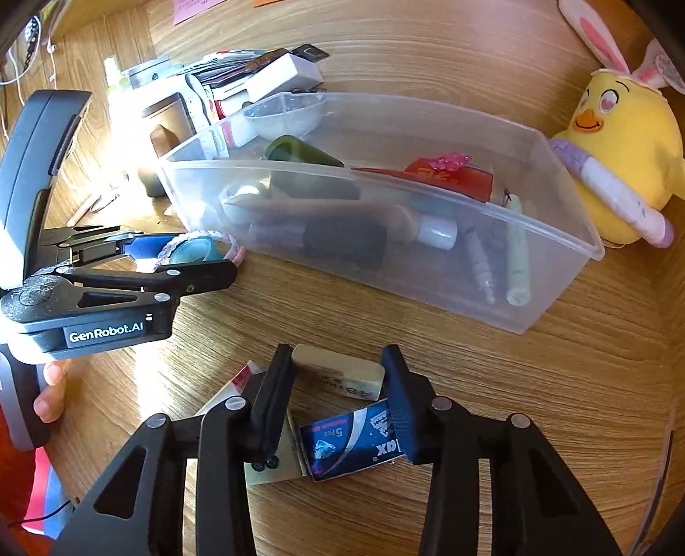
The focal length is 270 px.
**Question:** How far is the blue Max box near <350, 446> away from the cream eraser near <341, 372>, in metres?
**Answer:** 0.034 m

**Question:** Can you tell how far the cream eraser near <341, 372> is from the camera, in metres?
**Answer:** 0.104 m

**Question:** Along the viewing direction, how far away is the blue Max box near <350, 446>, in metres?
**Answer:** 0.097 m

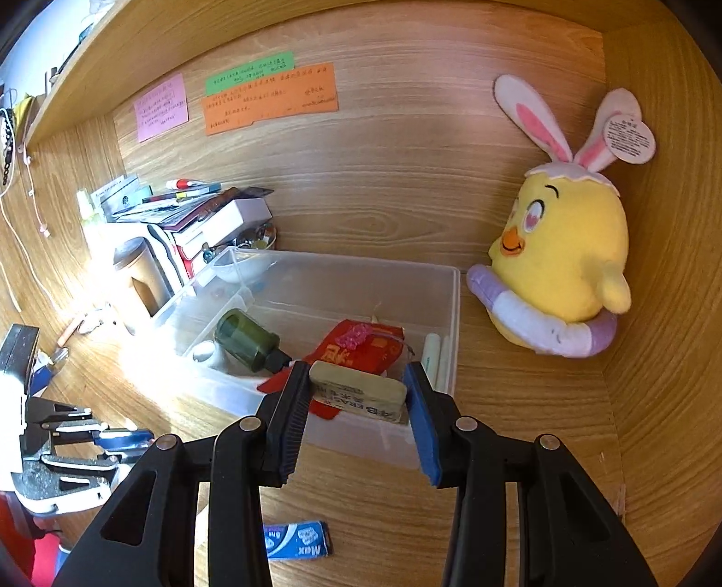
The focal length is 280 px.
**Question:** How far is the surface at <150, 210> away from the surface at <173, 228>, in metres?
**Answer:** 0.061 m

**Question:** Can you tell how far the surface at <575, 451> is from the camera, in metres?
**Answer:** 0.159 m

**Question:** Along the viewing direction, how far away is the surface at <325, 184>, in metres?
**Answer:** 0.347 m

